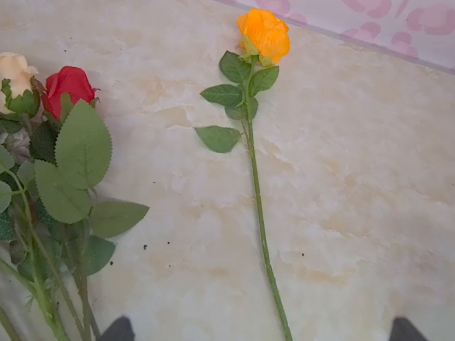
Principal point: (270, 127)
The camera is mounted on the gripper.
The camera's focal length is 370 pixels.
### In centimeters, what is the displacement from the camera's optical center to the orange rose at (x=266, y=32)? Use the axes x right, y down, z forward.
(1.1, -11.6, 46.3)

